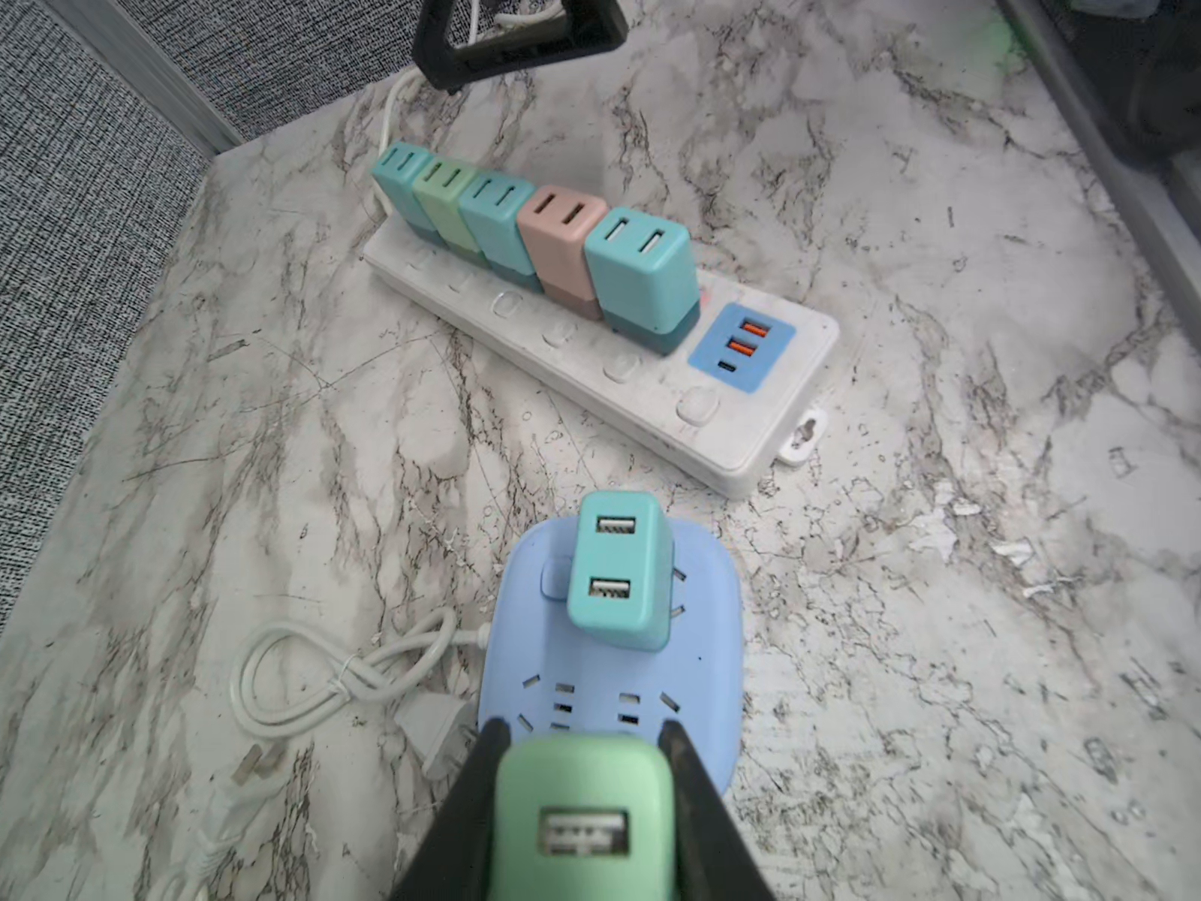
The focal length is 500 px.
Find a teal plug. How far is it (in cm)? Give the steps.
Pixel: (635, 248)
Edges: (595, 290), (696, 269)
Apparent size = sqrt((696 - 595)^2 + (290 - 269)^2) = 103 px
Physical size ≈ 4.1 cm
Depth = focal length * physical size / apparent size = 500 * 4.1 / 103 = 19.9 cm
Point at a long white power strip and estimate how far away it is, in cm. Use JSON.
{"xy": [720, 429], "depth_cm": 20.1}
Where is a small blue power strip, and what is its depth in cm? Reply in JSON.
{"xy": [560, 683], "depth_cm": 17.6}
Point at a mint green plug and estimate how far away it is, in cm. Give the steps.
Pixel: (585, 833)
Edges: (495, 817), (673, 817)
Apparent size = 673 - 495 = 178 px
Physical size ≈ 2.3 cm
Depth = focal length * physical size / apparent size = 500 * 2.3 / 178 = 6.5 cm
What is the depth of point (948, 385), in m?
0.207
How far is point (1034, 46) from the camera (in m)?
0.253
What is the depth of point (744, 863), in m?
0.063
